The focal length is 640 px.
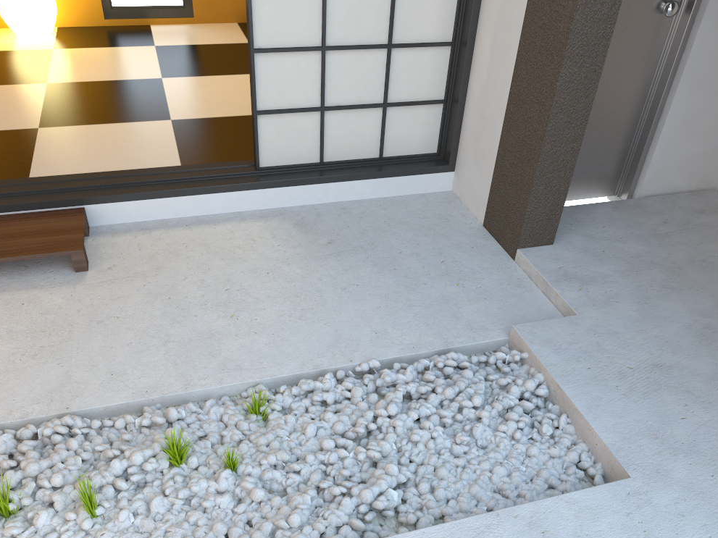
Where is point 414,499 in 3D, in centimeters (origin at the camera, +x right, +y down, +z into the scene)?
(16, 65, 175)

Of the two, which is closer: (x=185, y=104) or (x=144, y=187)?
(x=144, y=187)

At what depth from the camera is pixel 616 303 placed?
96.6 inches

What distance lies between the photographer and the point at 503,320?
7.95ft

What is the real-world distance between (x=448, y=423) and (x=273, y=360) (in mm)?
630

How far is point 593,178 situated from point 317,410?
77.7 inches

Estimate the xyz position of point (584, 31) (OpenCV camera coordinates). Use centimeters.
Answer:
(77, -81, 229)

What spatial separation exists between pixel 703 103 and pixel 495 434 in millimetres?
2024

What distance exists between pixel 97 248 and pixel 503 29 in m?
1.89

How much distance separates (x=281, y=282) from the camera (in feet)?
8.40

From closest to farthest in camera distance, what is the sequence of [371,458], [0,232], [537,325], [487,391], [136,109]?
[371,458] → [487,391] → [537,325] → [0,232] → [136,109]

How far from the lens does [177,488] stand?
1.73 m

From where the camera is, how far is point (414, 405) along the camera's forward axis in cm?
202

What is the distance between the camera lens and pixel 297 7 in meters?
2.72

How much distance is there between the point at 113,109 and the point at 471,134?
6.50 feet

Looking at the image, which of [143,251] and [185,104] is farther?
[185,104]

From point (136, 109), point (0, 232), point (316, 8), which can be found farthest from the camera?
point (136, 109)

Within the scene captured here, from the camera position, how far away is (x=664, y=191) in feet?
10.7

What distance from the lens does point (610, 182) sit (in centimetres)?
327

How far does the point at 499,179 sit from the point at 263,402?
149 centimetres

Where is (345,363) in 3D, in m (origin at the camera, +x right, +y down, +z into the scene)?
(-0.05, 0.32, 2.17)

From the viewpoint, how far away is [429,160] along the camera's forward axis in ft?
10.7

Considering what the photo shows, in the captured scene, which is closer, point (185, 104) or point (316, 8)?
point (316, 8)
